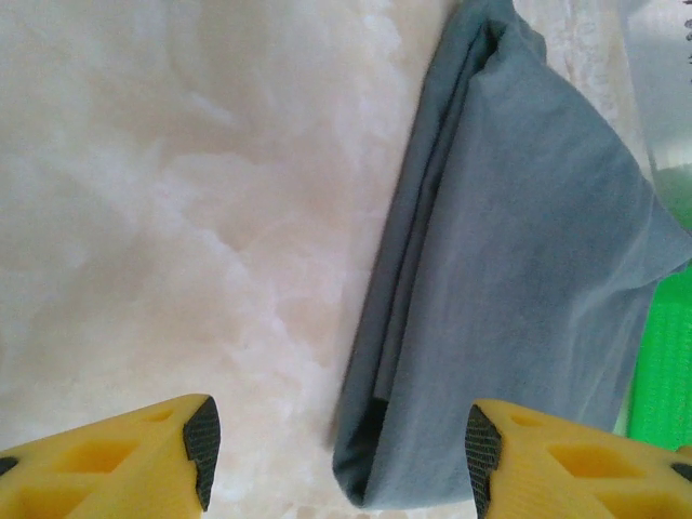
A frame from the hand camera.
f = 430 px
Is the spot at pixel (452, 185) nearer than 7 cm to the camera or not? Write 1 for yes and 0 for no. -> 0
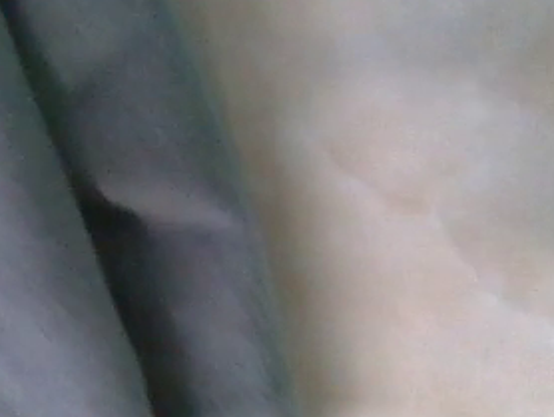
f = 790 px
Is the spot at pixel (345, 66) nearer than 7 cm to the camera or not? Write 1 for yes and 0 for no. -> 0
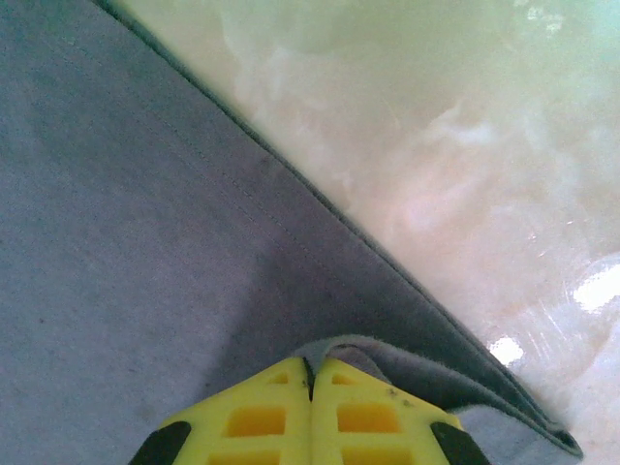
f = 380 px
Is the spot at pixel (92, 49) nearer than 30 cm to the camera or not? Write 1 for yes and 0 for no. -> 1
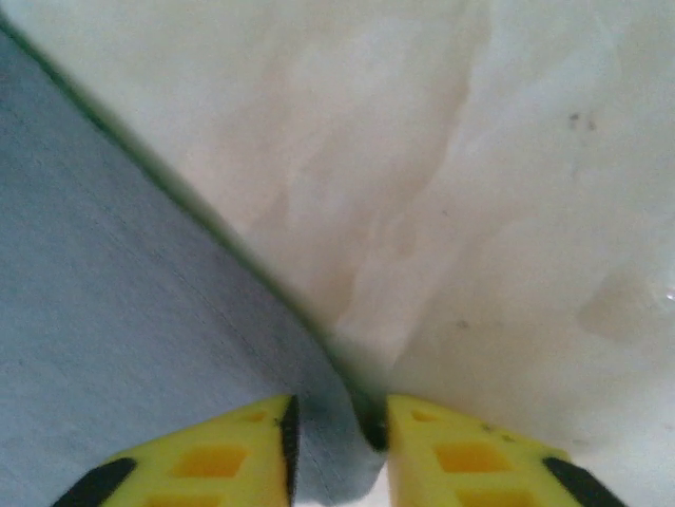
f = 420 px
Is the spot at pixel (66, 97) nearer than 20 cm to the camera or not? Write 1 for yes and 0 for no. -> 1
